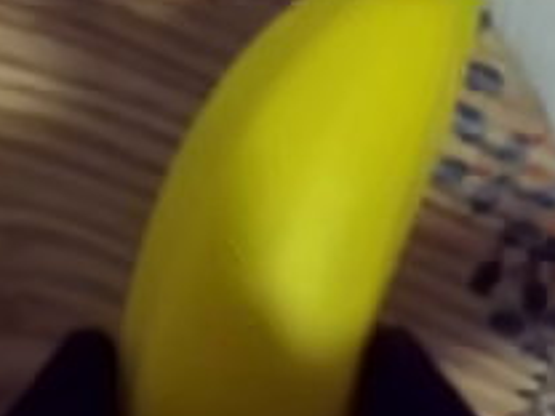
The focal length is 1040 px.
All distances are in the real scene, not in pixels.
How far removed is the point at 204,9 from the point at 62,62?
29 millimetres

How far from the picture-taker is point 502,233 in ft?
0.640

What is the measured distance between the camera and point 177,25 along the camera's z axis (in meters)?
0.189

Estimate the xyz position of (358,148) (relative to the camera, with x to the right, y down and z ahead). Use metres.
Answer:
(0.009, -0.007, 0.120)

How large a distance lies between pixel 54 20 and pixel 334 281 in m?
0.095

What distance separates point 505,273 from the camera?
0.196 meters

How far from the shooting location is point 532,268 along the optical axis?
0.196m

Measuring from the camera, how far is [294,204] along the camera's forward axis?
0.119 metres

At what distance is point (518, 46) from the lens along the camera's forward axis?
0.659 feet

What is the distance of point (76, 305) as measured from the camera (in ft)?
0.662

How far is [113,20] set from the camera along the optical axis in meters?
0.189

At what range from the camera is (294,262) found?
0.391 ft

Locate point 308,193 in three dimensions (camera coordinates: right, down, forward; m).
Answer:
(0.003, -0.002, 0.119)

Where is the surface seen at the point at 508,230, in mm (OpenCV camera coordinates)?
(44, 4, 195)
